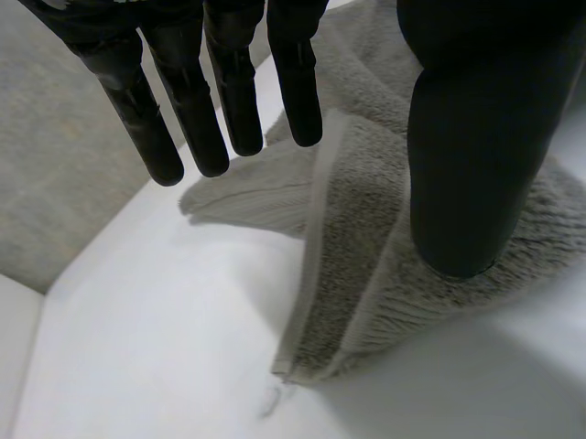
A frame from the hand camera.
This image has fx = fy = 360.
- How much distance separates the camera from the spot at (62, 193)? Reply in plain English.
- Seen from the camera, the spot at (62, 193) lies at a depth of 61.1 centimeters.
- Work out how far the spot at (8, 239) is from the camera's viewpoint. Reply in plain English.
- Looking through the camera, the spot at (8, 239) is about 59.3 centimeters away.
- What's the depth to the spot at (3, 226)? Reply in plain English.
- The spot at (3, 226) lies at roughly 58.5 centimeters from the camera.
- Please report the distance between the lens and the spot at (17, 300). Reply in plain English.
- The spot at (17, 300) has a depth from the camera of 56.0 centimeters.
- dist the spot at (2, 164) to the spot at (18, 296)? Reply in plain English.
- In the real scene, the spot at (2, 164) and the spot at (18, 296) are separated by 21.2 centimeters, point to point.
